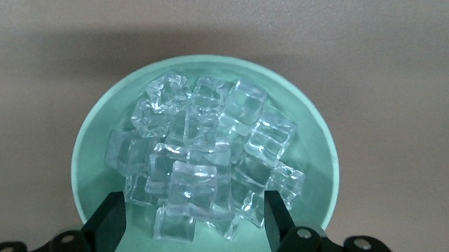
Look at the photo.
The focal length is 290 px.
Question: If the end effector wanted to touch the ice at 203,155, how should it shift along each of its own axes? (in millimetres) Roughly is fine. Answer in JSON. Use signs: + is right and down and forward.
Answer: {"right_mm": 5, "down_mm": -23, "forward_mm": 14}

